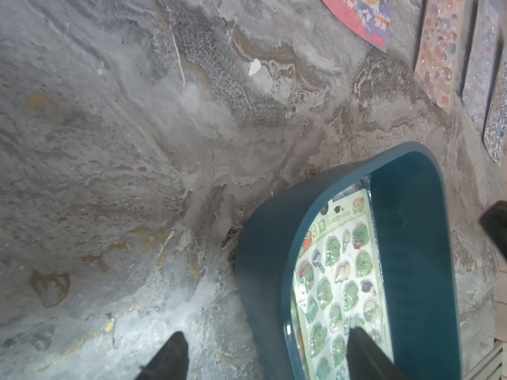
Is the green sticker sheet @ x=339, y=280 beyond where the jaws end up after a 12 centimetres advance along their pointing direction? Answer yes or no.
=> No.
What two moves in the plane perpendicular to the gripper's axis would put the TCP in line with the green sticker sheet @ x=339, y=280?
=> Right by 5.0 centimetres; down by 4.4 centimetres.
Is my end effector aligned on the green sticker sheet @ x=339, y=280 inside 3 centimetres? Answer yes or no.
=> No.
